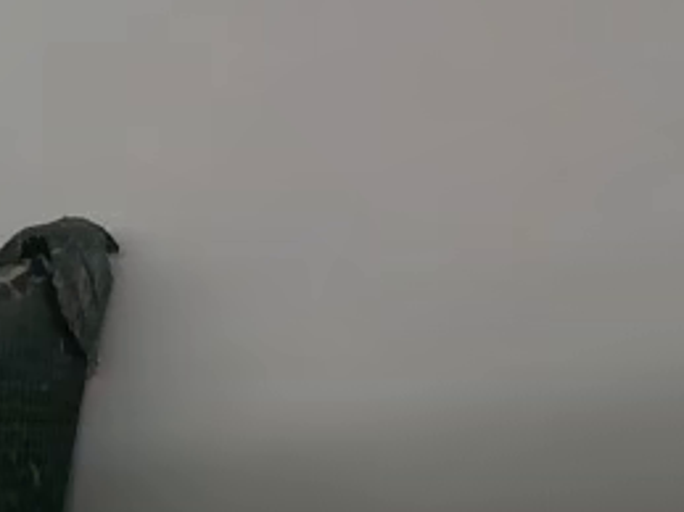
(1) What depth would a depth sensor at the camera report for the spot at (286, 259)?
(1) 17.9 cm
(2) 50.5 cm
(3) 10.7 cm
(4) 30.1 cm
Solution: 3
(2) need distance the spot at (167, 162) to the spot at (67, 426)
(1) 5.2 cm
(2) 1.4 cm
(3) 2.1 cm
(4) 3.3 cm
Solution: 4
(3) What is the distance between the spot at (130, 436) and the spot at (513, 386), measured point to point?
(1) 3.5 cm
(2) 1.7 cm
Solution: 1
